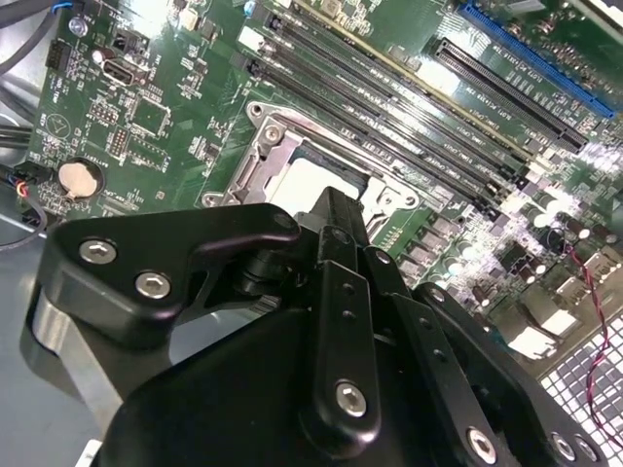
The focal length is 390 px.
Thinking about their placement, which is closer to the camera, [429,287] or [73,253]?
[73,253]

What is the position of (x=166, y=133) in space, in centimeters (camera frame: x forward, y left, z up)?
(20.0, 7.4, 5.0)

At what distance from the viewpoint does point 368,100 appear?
18.9 centimetres

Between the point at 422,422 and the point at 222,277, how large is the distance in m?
0.062

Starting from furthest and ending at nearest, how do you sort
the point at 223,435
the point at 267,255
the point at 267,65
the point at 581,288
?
1. the point at 581,288
2. the point at 267,65
3. the point at 267,255
4. the point at 223,435

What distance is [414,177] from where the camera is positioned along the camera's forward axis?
0.680 ft

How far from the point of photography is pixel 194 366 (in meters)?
0.066

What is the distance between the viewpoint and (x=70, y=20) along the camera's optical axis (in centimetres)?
17.4

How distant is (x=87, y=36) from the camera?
17.9cm

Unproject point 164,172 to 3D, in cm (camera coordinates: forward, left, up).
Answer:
(20.9, 7.9, 3.2)

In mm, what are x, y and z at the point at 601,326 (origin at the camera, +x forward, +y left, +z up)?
(206, -158, -52)

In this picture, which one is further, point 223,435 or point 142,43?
point 142,43

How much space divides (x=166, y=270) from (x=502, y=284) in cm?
22.2

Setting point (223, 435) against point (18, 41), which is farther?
point (18, 41)

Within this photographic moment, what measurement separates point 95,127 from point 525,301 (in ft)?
0.866

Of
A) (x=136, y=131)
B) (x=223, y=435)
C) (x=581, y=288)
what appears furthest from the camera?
(x=581, y=288)

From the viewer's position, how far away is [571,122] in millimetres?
194

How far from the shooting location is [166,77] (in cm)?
18.7

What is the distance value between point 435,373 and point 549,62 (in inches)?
6.38

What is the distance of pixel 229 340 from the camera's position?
7.5 cm

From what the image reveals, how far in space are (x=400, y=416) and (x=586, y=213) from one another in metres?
0.204

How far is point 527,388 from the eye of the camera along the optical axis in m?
0.091

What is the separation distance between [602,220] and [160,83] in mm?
251
